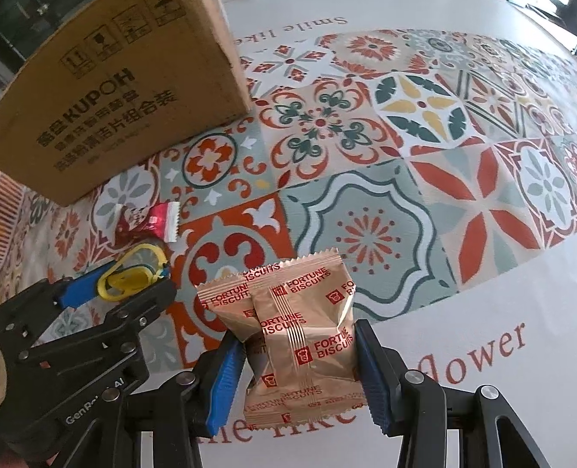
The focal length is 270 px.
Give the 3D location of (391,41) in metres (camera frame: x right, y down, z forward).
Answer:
(0.112, -0.223, 0.226)

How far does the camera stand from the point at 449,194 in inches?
6.29

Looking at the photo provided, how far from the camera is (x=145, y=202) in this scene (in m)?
0.201

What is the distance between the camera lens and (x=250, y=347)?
99 millimetres

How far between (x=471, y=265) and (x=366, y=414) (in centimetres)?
11.5

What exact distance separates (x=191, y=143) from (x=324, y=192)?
0.125m

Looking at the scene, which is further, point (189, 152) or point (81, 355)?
point (189, 152)

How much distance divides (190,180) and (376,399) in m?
0.193

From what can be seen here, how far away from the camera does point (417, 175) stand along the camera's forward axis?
0.168 metres

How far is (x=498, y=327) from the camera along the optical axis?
125 millimetres

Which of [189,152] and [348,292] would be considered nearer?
[348,292]

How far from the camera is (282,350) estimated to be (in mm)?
90

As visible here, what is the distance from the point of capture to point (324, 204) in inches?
6.78

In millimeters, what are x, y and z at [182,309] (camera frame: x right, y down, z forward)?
(-72, 50, 165)

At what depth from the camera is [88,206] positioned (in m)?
0.217

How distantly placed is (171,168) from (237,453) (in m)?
0.224

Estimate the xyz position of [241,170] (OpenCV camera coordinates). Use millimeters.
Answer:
(-35, -47, 191)

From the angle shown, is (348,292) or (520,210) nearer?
(348,292)

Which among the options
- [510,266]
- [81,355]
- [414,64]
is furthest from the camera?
[414,64]

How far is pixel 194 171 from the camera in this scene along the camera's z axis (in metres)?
0.201

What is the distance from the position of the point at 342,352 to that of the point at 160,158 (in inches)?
8.49

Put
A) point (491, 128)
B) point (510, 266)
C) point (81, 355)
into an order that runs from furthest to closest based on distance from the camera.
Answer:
1. point (491, 128)
2. point (510, 266)
3. point (81, 355)

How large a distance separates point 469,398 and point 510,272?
4.93 inches
